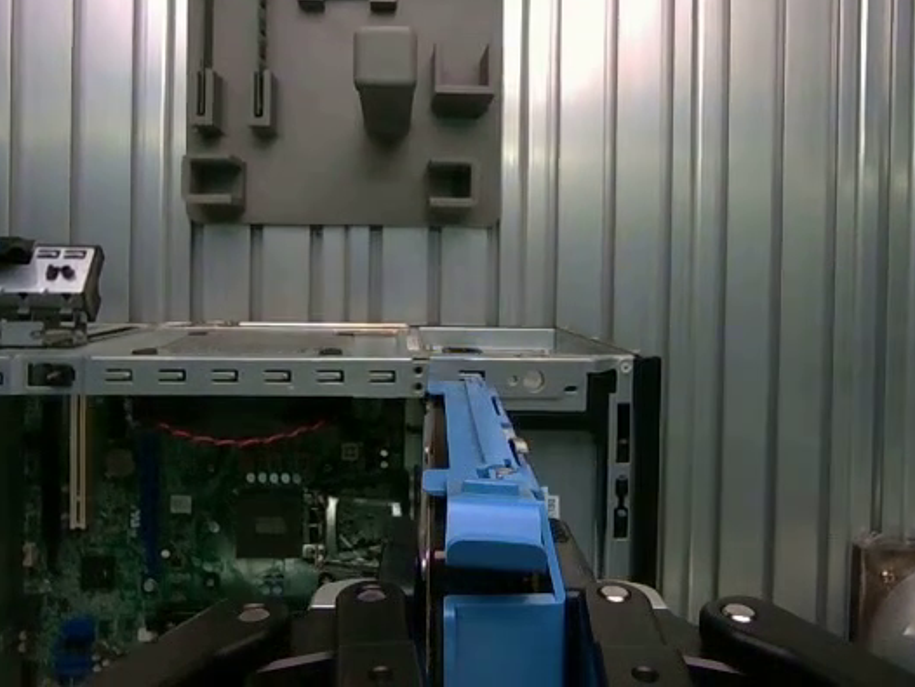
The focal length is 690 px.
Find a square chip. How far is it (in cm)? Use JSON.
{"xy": [268, 513], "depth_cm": 44.3}
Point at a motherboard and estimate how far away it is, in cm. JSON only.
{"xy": [167, 508], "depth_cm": 44.0}
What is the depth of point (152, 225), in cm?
45.7
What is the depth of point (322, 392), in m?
0.29
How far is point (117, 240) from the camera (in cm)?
45.6
